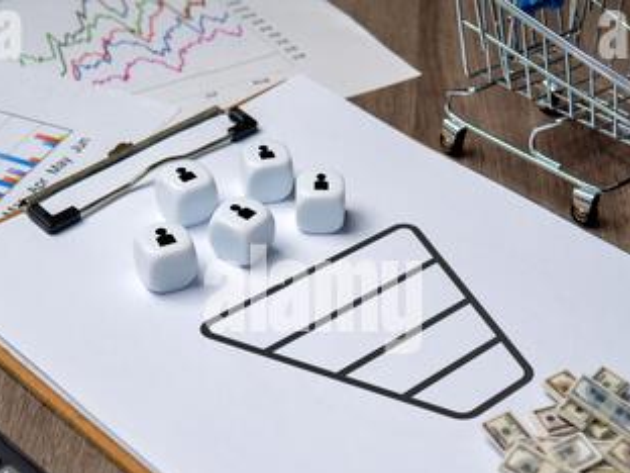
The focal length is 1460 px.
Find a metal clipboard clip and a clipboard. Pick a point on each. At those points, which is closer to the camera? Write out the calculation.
Metal clipboard clip: pixel (124, 154), depth ≈ 63.4 cm
Clipboard: pixel (108, 445), depth ≈ 53.1 cm
Depths: 53.1 < 63.4
Closer to the camera: clipboard
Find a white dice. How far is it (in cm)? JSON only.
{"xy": [166, 257], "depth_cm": 56.4}
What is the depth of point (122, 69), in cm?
73.6
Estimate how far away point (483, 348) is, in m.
0.558
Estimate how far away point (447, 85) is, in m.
0.709
